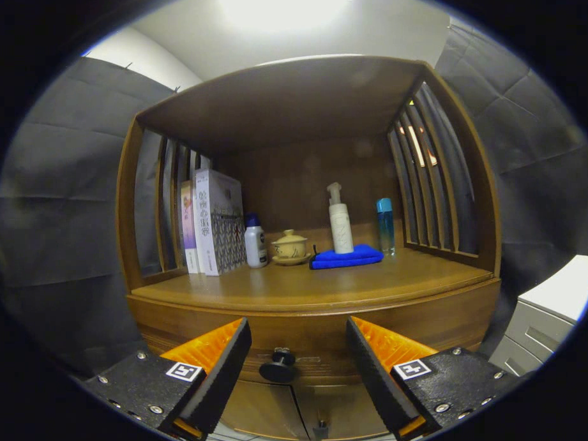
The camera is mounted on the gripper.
Q1. What's the camera's distance to the small round drawer knob at pixel (278, 366)? Roughly is fine.
A1. ~16 cm

Q2. What's the camera-distance offset of the spot at (361, 246) beyond the spot at (338, 384)? Roughly is fine.
A2. ~33 cm

Q3. Work out whether the spot at (294, 85) or the spot at (349, 299) is the more distant one.
A3. the spot at (294, 85)

Q4. Camera distance of the spot at (267, 341)? Roughly is fine.
A4. ~19 cm

Q5. What's the camera depth reading for the spot at (330, 385)? Roughly is fine.
A5. ~17 cm

